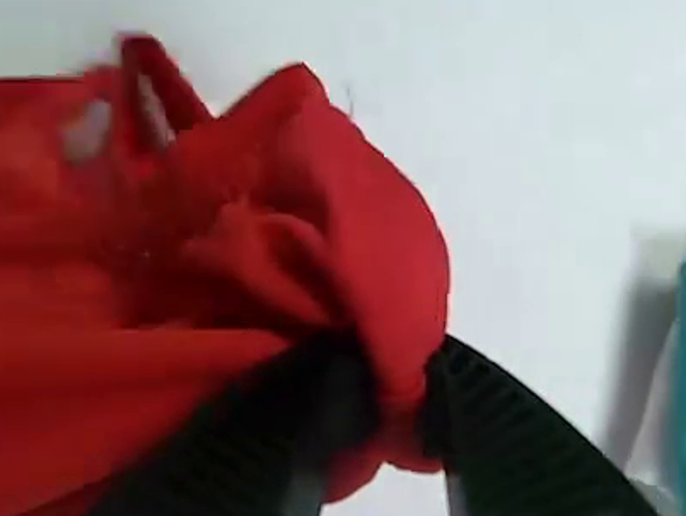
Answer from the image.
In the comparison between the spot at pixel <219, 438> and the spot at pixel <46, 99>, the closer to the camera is the spot at pixel <219, 438>.
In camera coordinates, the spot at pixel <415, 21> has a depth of 0.31 m.
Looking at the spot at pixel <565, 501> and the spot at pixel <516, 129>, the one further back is the spot at pixel <516, 129>.
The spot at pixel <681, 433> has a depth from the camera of 0.25 m.
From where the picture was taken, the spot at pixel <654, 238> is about 0.29 m away.
